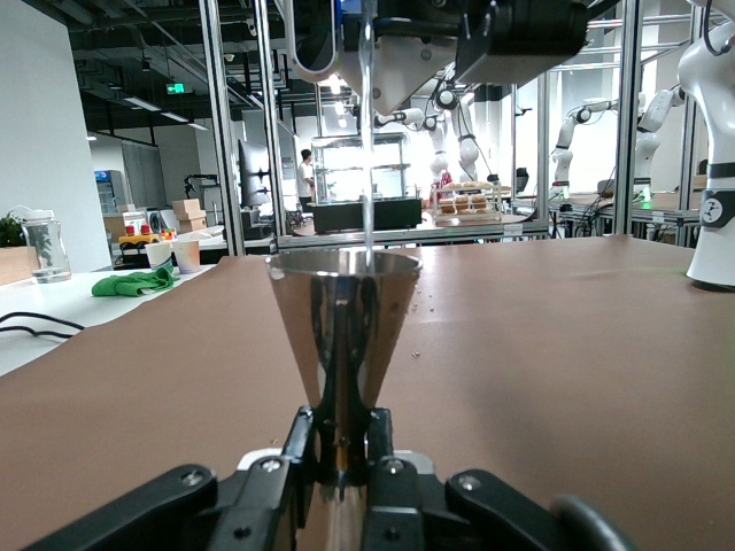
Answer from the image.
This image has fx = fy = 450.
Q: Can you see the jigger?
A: Yes
